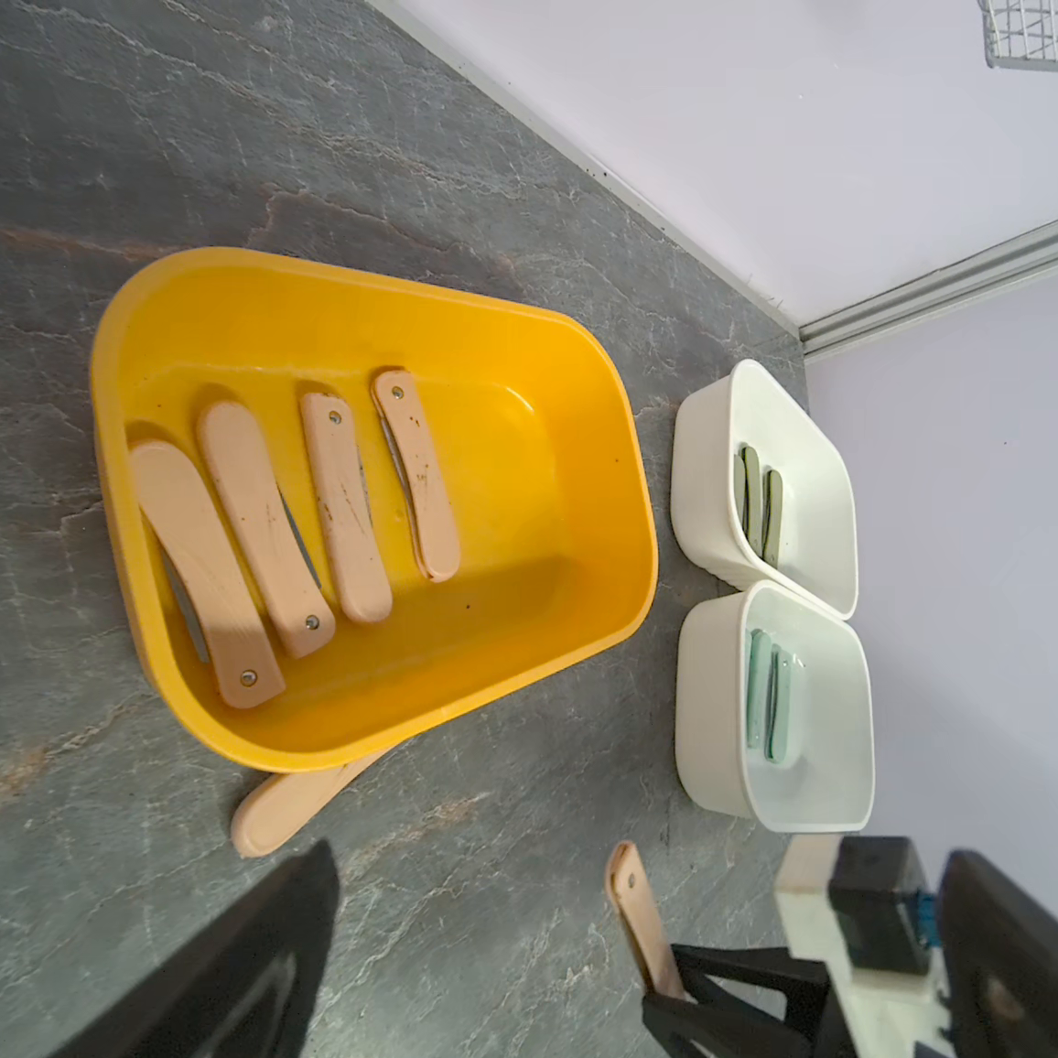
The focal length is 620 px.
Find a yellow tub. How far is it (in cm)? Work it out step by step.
Location: (228, 322)
Edges: (328, 266), (423, 730)
Apparent size = √((423 − 328)² + (730 − 266)²) = 474 px
True size ≈ 16.5 cm
Distance = focal length × true size ÷ apparent size = 620 × 16.5 ÷ 474 = 21.6 cm
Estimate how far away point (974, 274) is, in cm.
70.1
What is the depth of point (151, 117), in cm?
25.2
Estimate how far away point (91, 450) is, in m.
0.22
